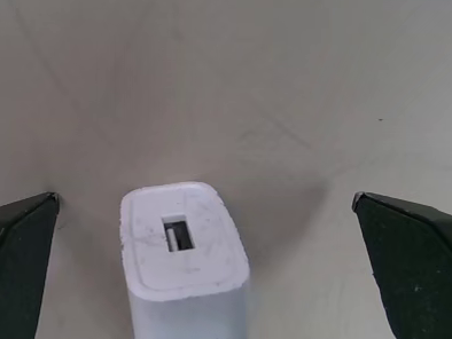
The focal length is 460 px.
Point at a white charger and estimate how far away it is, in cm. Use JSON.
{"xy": [184, 259], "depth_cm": 8.5}
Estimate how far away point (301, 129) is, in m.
0.104
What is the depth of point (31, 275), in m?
0.087
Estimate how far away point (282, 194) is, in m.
0.110
